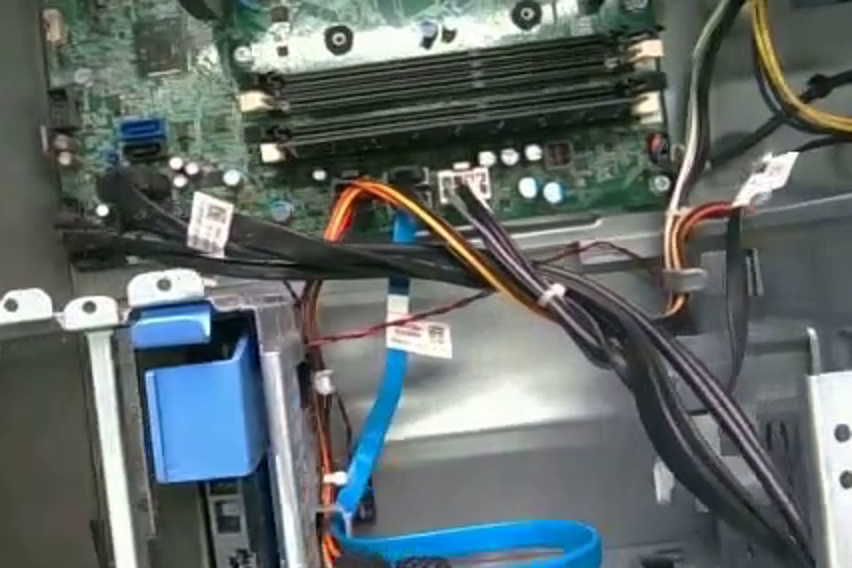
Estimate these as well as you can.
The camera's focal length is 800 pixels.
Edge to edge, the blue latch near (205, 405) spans 0.027 m.
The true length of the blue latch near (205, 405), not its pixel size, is 0.040 m.
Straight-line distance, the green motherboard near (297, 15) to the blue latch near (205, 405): 0.194 m.
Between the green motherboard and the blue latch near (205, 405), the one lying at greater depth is the green motherboard.
